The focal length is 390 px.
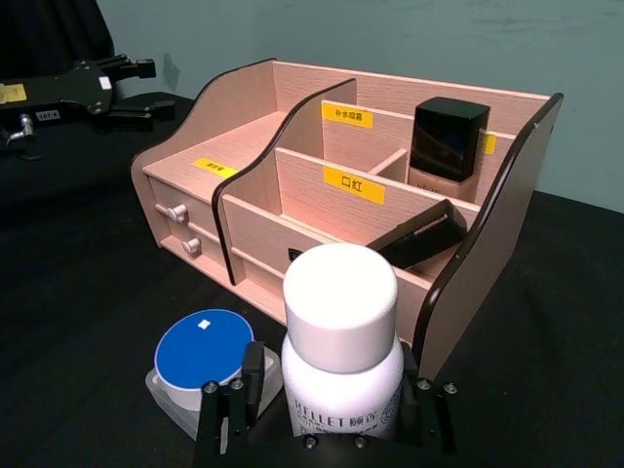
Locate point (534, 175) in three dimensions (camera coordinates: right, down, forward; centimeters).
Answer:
(16.4, -4.3, 27.8)

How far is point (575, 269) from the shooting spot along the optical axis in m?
0.31

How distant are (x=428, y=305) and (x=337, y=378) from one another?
0.07 m

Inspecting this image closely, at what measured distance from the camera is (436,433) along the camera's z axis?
120 mm

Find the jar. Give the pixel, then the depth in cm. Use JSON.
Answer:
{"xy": [202, 359], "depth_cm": 20.1}

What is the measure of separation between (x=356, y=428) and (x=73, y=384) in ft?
0.72

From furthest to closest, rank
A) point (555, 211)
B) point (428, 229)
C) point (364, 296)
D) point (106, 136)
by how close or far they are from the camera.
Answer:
point (106, 136) > point (555, 211) > point (428, 229) > point (364, 296)

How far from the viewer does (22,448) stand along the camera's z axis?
0.22 metres

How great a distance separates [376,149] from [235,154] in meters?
0.13

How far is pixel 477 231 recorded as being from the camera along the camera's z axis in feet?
0.64

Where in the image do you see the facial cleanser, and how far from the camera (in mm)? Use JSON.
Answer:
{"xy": [341, 352], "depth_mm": 110}

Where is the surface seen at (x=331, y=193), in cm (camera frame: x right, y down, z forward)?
(1.6, -2.9, 27.8)

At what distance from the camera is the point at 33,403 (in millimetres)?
247

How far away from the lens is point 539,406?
0.22 m

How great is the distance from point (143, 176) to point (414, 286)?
0.26 meters

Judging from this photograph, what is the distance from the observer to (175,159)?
1.125 feet

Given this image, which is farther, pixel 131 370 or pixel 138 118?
pixel 138 118

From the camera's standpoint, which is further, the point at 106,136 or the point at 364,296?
the point at 106,136

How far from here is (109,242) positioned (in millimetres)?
388
